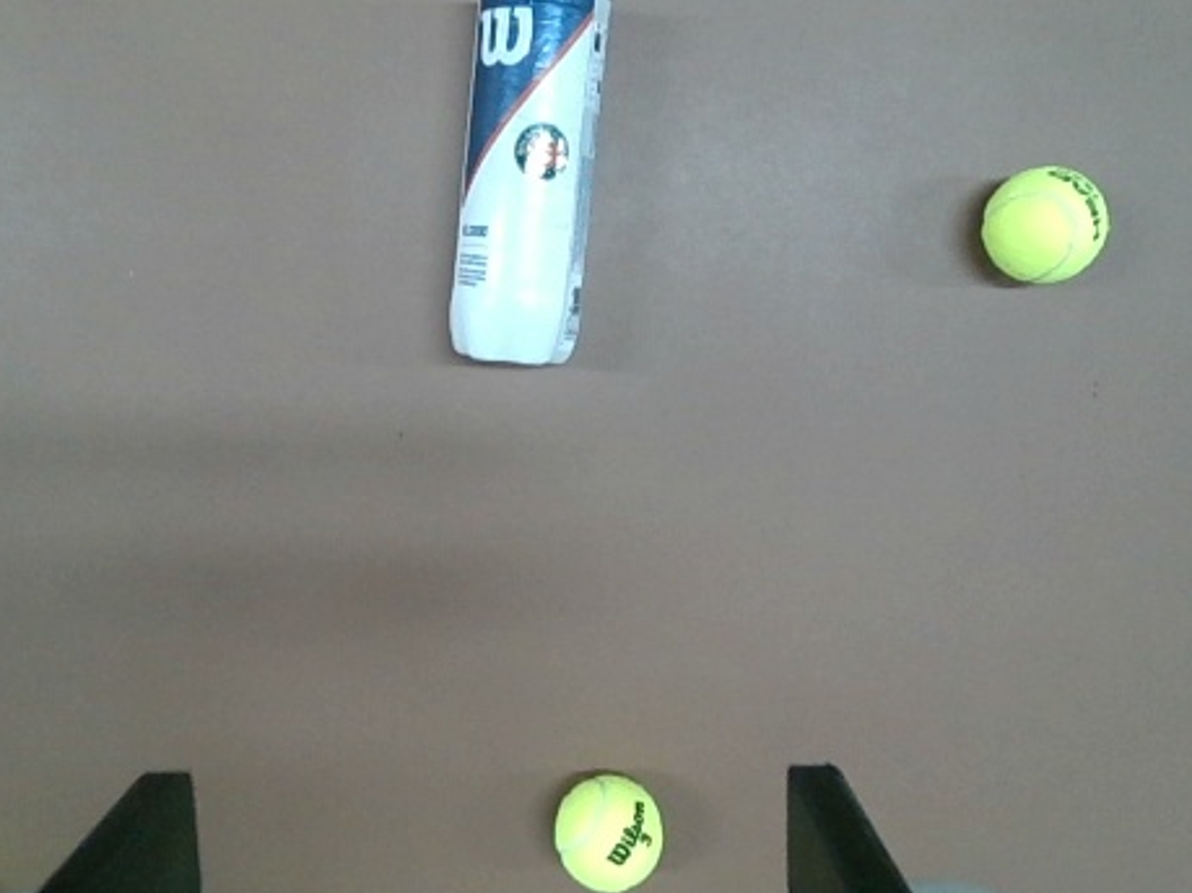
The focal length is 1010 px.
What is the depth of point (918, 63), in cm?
60.3
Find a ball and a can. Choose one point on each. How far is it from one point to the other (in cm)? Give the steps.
Ball: pixel (1047, 216), depth ~ 56.7 cm
Can: pixel (544, 22), depth ~ 52.7 cm
Gap across the image ~ 30.0 cm
Depth gap = 56.7 - 52.7 = 4.0 cm
Distance = sqrt(gap across the image**2 + depth gap**2) = sqrt(30.0**2 + 4.0**2) = 30.3 cm
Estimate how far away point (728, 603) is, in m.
0.649
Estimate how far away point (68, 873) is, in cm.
11.9
